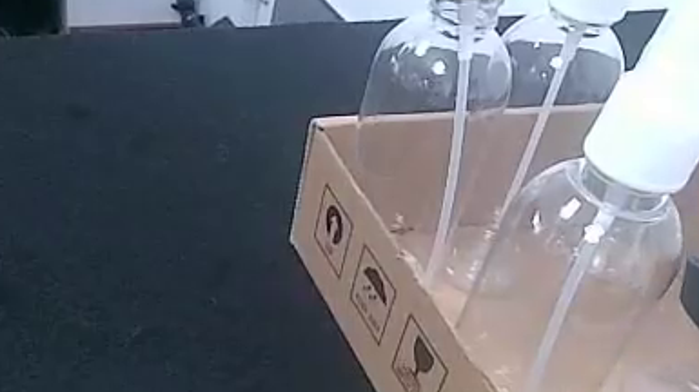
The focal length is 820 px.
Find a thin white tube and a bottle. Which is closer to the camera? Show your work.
Thin white tube: at (442, 245), depth ~ 28.0 cm
Bottle: at (442, 64), depth ~ 24.2 cm
Comparison: 24.2 < 28.0
Closer to the camera: bottle
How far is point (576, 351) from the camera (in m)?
0.22
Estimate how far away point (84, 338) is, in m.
0.26
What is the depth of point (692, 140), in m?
0.18
